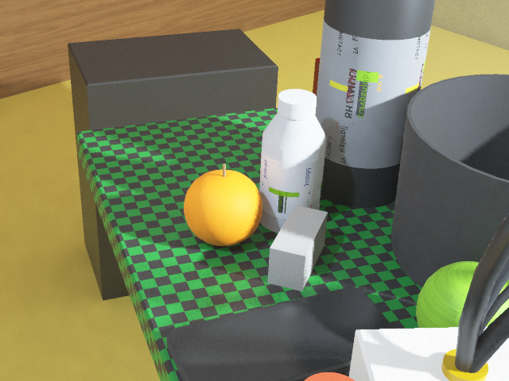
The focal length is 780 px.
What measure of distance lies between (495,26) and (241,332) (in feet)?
11.209

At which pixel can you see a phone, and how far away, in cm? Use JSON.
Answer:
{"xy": [277, 339], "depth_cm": 52.1}

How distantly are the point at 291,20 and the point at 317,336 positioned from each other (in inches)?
136.70

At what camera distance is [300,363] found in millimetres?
502

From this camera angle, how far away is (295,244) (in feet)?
1.885

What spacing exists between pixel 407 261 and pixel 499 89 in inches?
7.10

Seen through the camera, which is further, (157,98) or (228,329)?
(157,98)

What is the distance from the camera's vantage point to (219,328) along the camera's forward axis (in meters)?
0.528

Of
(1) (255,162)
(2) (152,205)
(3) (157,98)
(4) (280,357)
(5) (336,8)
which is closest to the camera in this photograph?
(4) (280,357)

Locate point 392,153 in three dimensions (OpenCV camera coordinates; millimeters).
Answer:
(117, -31, 661)

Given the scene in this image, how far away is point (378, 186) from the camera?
2.212ft

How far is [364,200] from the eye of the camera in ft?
2.230

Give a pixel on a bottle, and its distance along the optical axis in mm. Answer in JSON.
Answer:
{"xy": [291, 159], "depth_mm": 607}

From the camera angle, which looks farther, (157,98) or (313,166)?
(157,98)

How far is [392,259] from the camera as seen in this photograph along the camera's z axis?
0.619 meters

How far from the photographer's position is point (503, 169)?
70.1 cm

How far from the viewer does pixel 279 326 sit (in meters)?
0.532

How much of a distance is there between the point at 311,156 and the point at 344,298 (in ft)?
0.383

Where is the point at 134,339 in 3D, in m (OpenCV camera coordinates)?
(-0.282, 0.351, 1.830)
